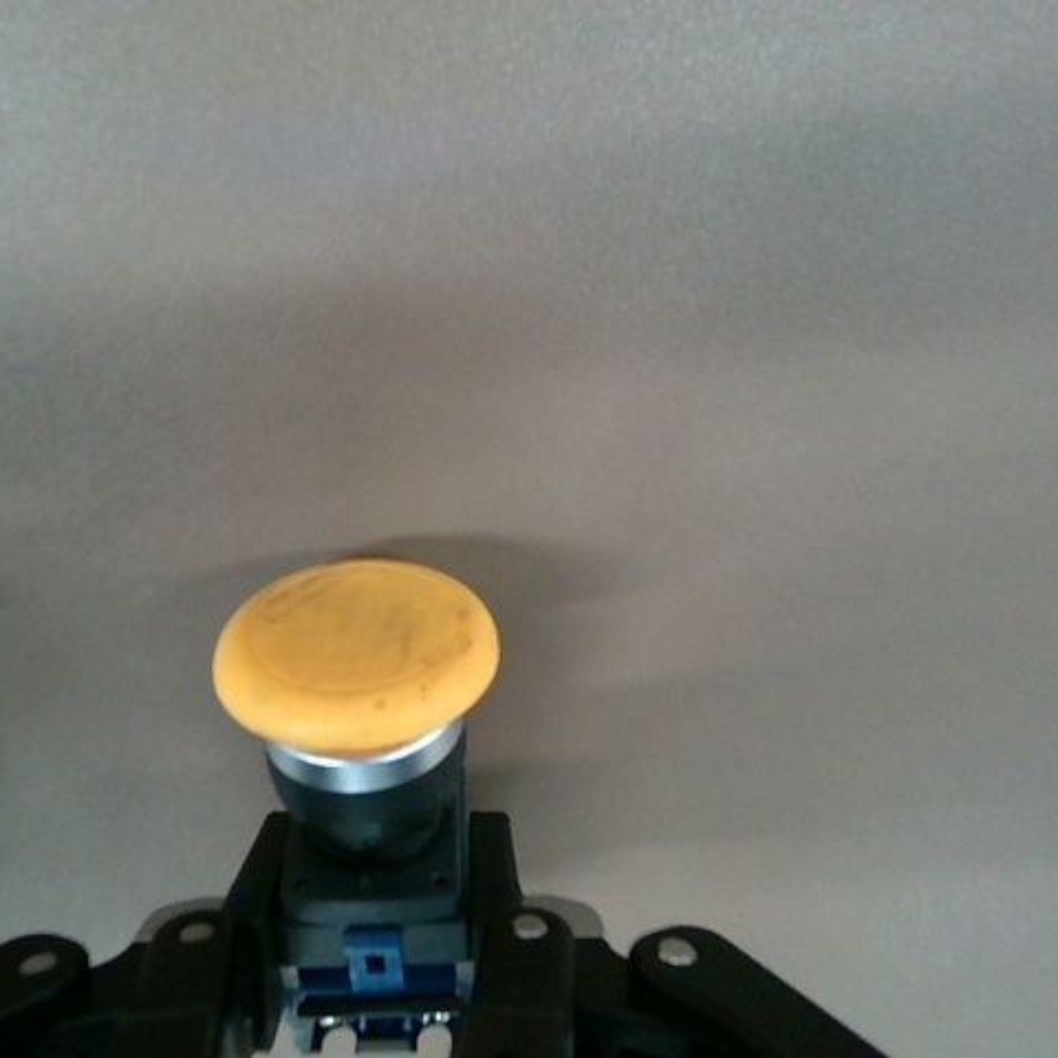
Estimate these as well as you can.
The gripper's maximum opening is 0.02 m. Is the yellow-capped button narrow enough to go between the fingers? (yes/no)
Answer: No
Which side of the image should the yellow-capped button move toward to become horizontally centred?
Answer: right
